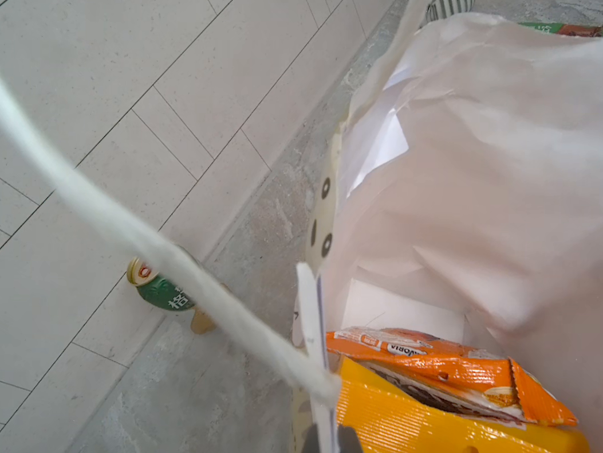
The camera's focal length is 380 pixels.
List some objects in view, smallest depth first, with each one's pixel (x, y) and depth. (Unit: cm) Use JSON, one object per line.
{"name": "orange snack package", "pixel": [442, 374], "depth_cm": 21.9}
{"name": "green can", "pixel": [156, 290], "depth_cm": 43.3}

